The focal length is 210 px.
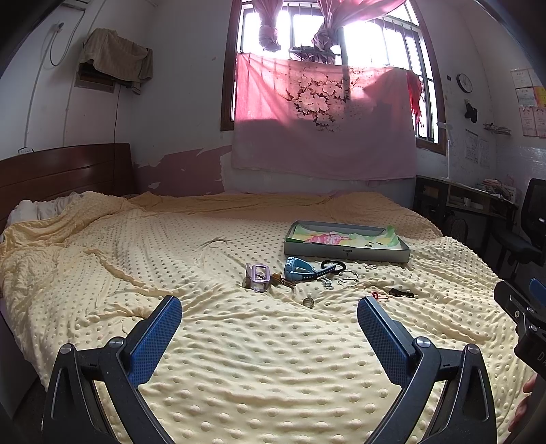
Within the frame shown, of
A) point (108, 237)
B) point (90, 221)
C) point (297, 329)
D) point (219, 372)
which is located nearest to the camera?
point (219, 372)

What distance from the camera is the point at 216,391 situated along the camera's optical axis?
174 mm

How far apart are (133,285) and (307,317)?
1.123 ft

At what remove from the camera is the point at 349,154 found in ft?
4.203

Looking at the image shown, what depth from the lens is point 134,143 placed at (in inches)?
56.56

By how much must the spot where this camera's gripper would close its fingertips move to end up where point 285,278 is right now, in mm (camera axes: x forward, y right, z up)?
(303, 33, -50)

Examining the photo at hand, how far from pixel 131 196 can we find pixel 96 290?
1.232m

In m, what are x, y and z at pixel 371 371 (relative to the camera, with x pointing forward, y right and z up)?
(0.180, 0.114, -0.149)

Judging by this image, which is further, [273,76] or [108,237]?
[273,76]

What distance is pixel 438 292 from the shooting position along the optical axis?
1.049 ft

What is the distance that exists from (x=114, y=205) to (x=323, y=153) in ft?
4.336

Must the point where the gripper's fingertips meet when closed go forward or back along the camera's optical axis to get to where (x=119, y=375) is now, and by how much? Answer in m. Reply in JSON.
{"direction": "back", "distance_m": 0.085}

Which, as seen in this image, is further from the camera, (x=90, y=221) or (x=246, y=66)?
(x=246, y=66)

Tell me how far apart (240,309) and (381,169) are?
4.567ft

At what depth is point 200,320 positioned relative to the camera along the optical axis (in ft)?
0.930

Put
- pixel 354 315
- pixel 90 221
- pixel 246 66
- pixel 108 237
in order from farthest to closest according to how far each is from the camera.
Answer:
pixel 246 66 > pixel 90 221 > pixel 108 237 > pixel 354 315

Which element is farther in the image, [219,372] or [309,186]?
[309,186]

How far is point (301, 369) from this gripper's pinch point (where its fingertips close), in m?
0.140

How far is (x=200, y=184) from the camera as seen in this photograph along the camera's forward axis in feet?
4.971

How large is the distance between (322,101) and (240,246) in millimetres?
1236

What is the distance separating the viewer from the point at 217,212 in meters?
1.167

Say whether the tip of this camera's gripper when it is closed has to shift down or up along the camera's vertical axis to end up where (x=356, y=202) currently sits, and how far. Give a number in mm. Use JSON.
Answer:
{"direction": "up", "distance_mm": 242}

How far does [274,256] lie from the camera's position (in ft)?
1.734

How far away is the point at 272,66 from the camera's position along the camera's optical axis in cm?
116.2

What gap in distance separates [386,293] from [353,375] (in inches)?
9.41

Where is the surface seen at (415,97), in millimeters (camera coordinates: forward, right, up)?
(1069, 1143, 1105)

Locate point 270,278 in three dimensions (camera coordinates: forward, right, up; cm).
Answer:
(43.0, 0.1, -8.3)
